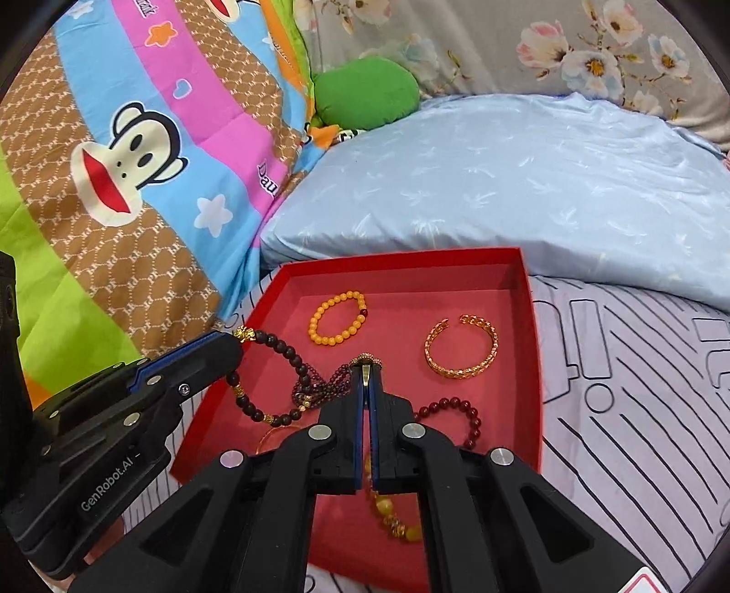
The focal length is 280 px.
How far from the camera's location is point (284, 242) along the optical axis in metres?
0.377

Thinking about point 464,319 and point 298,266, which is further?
point 298,266

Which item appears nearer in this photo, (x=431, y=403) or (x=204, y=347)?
(x=204, y=347)

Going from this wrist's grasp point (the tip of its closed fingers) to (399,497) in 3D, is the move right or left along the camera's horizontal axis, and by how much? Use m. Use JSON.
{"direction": "right", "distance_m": 0.020}

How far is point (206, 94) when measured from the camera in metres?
0.328

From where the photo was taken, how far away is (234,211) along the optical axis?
1.198ft

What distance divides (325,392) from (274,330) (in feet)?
0.323

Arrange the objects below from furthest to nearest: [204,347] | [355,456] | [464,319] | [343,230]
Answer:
[343,230] → [464,319] → [204,347] → [355,456]

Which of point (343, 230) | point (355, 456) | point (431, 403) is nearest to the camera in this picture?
point (355, 456)

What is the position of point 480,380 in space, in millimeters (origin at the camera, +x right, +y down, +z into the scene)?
(81, 52, 186)

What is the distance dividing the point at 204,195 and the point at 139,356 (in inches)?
9.06

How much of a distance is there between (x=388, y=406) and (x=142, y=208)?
15.03 inches

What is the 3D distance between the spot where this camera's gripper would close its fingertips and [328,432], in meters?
0.054

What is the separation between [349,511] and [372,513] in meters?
0.016

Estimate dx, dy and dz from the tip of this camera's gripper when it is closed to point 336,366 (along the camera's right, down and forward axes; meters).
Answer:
(-0.026, 0.014, 0.108)

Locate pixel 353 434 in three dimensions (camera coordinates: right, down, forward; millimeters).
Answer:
(-4, 39, 80)

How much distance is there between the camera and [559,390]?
15.7cm

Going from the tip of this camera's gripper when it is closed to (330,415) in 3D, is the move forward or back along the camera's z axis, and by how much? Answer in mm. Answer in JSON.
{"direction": "back", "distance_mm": 40}

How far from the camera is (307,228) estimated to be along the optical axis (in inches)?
14.24

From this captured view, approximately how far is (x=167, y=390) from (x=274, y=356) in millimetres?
187

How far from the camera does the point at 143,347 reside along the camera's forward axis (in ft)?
0.852

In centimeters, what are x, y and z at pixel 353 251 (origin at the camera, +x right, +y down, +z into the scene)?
(-1.5, -6.4, 32.2)

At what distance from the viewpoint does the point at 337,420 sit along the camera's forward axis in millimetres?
87

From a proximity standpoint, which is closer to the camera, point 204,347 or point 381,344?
point 204,347

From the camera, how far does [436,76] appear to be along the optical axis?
67.4cm

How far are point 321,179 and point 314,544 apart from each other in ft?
1.720

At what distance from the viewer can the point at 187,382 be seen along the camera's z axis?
9.4 cm
